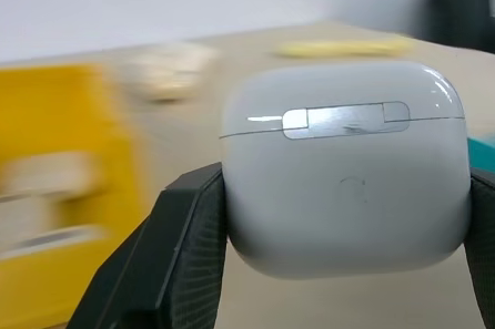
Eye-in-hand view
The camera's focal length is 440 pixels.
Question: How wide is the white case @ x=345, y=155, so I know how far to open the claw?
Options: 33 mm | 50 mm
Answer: 50 mm

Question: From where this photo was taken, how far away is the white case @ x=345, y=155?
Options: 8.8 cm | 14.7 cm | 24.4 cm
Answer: 8.8 cm

